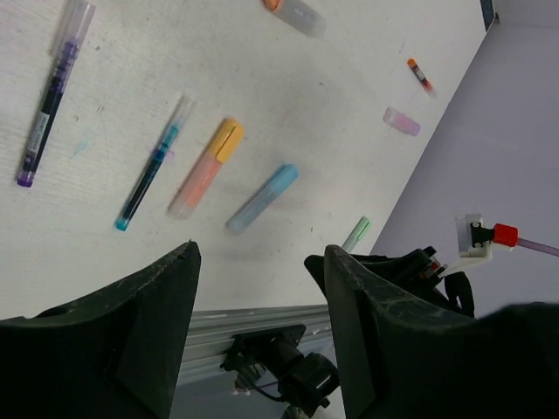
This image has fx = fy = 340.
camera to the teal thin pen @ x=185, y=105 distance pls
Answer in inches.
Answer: 12.8 inches
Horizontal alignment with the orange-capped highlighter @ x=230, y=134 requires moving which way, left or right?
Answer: left
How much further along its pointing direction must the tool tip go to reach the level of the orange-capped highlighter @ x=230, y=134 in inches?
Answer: 8.1 inches
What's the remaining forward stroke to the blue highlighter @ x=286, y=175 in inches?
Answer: 9.4 inches
